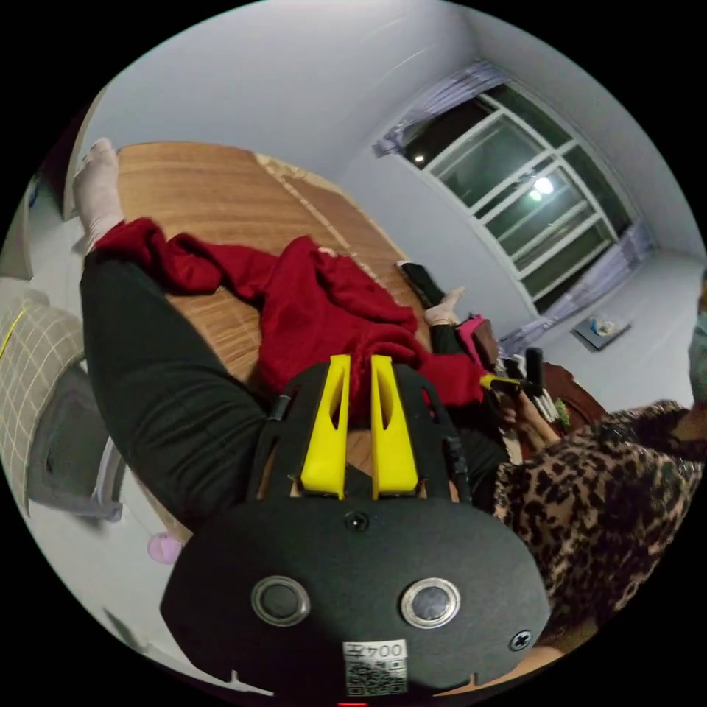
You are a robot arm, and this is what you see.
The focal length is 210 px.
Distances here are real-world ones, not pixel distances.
How far would I have to move to get from the spot at (456, 211) to the spot at (519, 232) in a straight line? Answer in a sentence.
A string stretched from the spot at (456, 211) to the spot at (519, 232) would measure 76.2 cm.
How far would I have to move to get from the spot at (353, 213) to the spot at (224, 203) in a straight line? Answer in a sentence.
A string stretched from the spot at (353, 213) to the spot at (224, 203) would measure 96.8 cm.
How far would I have to move to get from the spot at (290, 259) to the spot at (493, 319) in a straight line? Answer in a sentence.
A string stretched from the spot at (290, 259) to the spot at (493, 319) would measure 232.5 cm.
